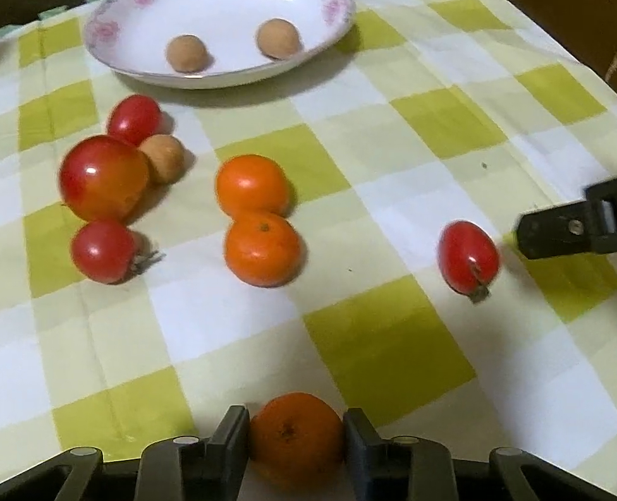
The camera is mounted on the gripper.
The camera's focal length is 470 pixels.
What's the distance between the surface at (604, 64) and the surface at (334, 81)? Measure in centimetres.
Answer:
I'd say 64.2 cm.
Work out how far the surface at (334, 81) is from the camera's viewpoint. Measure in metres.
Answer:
Around 0.294 m.
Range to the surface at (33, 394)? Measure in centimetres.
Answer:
Roughly 16.6 cm.
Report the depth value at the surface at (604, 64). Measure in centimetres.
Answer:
65.1 cm from the camera.
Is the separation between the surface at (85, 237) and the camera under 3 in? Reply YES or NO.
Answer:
NO.
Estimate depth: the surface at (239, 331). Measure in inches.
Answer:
It's about 7.5 in away.
